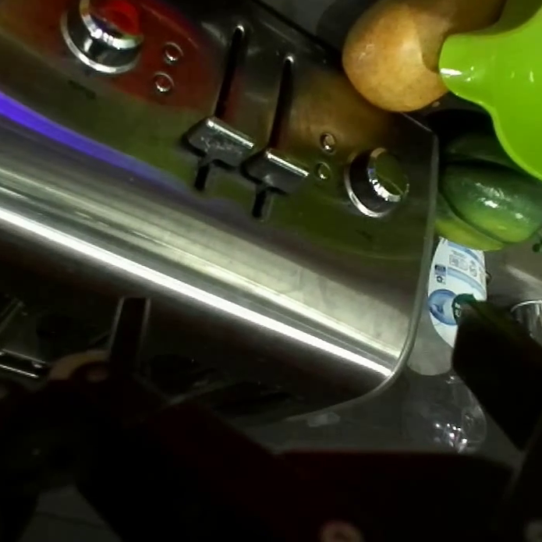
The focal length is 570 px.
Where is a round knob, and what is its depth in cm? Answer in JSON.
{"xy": [102, 36], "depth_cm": 24.7}
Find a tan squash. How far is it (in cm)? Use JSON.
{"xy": [435, 8], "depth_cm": 28.1}
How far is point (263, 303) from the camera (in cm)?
28.0
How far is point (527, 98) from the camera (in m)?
0.292
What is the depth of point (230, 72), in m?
0.293
